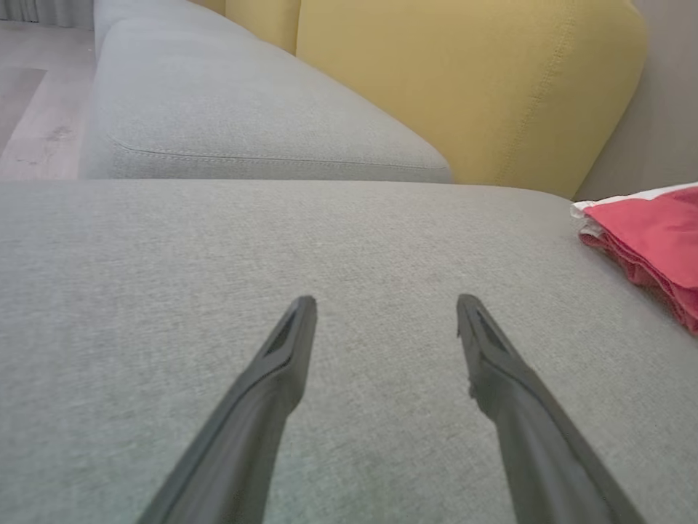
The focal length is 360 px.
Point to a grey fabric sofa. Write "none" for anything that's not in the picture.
(245, 108)

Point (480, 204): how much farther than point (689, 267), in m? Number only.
0.125

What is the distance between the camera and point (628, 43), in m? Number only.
0.577

